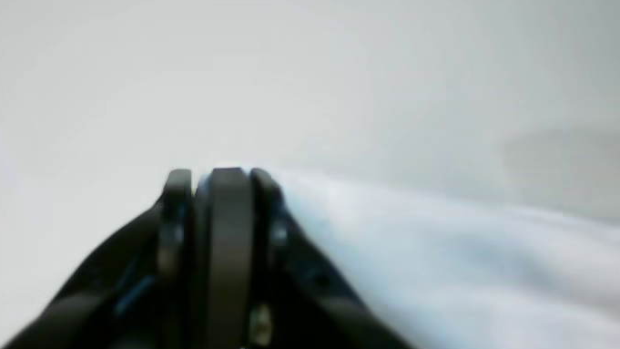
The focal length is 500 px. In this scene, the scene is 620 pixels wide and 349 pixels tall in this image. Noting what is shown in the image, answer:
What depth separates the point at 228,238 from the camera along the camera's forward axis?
0.093 metres

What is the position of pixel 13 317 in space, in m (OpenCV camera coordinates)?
(-0.109, 0.052, 0.163)

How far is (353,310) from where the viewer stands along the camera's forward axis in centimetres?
7.9

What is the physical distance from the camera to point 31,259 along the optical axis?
176 millimetres

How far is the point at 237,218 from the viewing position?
9.5 centimetres

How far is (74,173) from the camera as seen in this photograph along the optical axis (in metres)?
0.199

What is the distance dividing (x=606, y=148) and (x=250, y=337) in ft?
0.911

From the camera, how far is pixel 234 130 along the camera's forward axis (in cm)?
23.6

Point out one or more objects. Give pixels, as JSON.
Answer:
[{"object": "t-shirt", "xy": [496, 287]}]

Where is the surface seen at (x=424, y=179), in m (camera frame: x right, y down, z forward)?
(0.054, 0.003, 0.255)

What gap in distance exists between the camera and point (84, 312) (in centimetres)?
6.9

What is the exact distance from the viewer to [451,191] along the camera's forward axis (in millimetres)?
255
